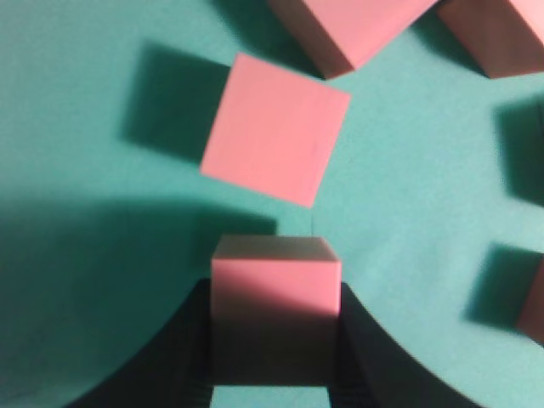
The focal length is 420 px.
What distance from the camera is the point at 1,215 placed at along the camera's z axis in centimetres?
12.4

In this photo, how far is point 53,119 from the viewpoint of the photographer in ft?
0.398

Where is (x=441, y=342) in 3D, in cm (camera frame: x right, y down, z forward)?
(6.0, 5.5, 15.1)

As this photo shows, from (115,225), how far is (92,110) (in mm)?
35

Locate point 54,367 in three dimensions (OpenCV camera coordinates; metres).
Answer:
(-0.070, 0.057, 0.134)

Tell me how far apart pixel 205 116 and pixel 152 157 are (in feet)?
0.066

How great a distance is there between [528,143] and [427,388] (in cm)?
10.6

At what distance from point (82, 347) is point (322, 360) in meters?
0.081

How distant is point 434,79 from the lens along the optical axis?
13.4 cm

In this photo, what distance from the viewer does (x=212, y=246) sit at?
133 mm

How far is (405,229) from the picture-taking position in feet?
0.465

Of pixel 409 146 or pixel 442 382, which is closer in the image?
pixel 442 382

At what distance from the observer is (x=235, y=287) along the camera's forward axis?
0.097 m

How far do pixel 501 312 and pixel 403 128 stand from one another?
0.078m

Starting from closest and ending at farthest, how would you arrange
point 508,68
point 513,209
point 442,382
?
point 442,382 < point 508,68 < point 513,209

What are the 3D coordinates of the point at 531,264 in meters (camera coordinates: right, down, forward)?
(0.092, 0.027, 0.150)

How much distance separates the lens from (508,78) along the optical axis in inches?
5.44

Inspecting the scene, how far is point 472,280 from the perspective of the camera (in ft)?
0.487

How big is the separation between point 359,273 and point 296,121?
0.065m

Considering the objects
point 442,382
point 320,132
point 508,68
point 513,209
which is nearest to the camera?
point 442,382

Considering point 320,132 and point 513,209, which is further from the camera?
point 513,209

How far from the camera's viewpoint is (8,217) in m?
0.124

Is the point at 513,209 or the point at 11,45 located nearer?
the point at 11,45
